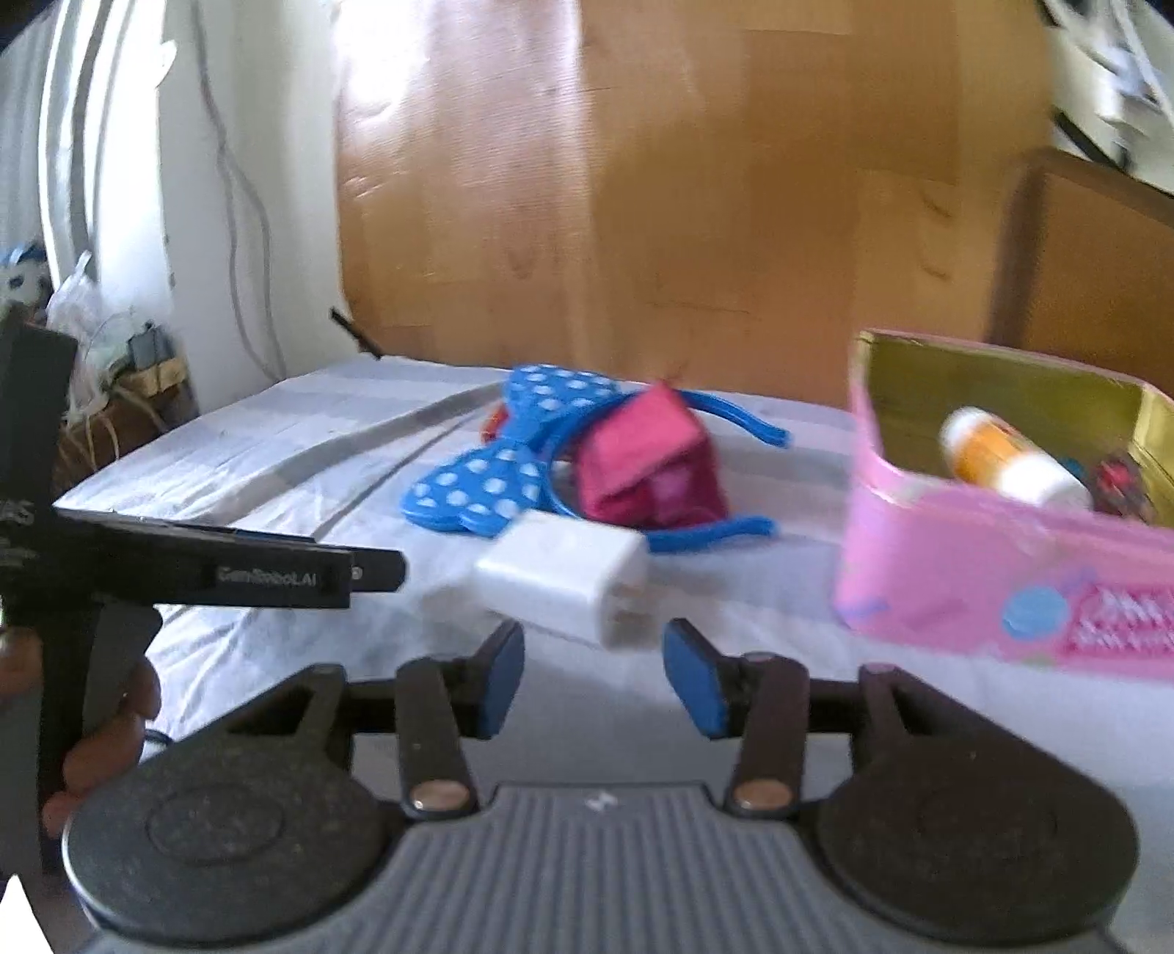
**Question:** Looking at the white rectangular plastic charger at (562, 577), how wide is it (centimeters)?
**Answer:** 6.3 cm.

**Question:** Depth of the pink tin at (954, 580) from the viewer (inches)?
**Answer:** 6.7 in.

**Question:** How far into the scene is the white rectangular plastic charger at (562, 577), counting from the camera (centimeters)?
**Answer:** 19.9 cm.

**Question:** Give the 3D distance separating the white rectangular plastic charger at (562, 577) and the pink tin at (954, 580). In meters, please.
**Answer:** 0.147 m.

